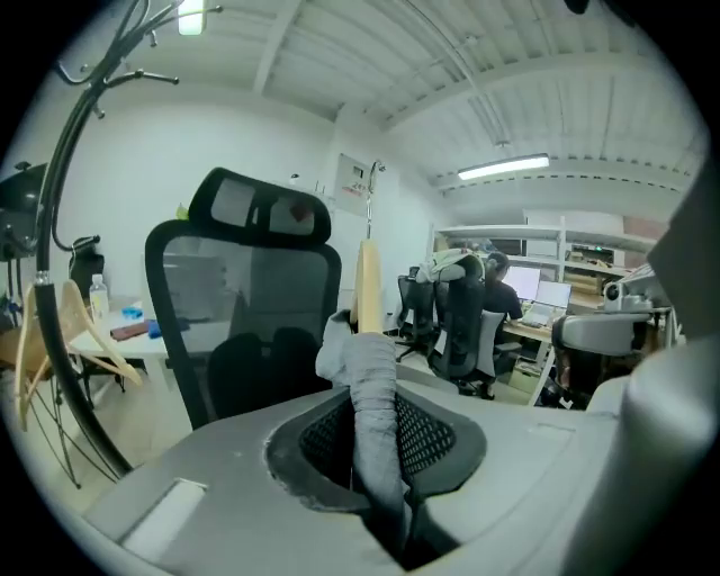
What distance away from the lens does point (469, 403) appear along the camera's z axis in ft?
0.207

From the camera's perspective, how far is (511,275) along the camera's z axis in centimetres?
147.7

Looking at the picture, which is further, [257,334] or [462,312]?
[462,312]

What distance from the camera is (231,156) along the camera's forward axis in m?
1.006

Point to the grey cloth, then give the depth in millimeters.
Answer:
[372,394], 77 millimeters

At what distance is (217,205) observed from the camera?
264 mm

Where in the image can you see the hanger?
(368, 288)

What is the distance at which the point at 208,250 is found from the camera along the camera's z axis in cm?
28.3

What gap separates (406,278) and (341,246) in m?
0.765

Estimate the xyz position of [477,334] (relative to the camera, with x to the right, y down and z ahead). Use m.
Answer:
(0.676, 0.261, 0.869)

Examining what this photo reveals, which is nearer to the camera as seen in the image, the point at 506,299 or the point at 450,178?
the point at 506,299

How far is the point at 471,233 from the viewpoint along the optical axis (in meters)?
2.315

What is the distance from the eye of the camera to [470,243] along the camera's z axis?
2689 millimetres

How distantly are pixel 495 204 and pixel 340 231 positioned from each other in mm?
2654

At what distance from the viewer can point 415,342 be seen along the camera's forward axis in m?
2.003

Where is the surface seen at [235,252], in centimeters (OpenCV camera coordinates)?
(-28.9, -8.7, 33.2)

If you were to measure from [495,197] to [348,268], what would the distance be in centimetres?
274.6

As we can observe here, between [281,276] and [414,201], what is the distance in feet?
8.117

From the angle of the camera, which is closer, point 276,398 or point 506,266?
point 276,398
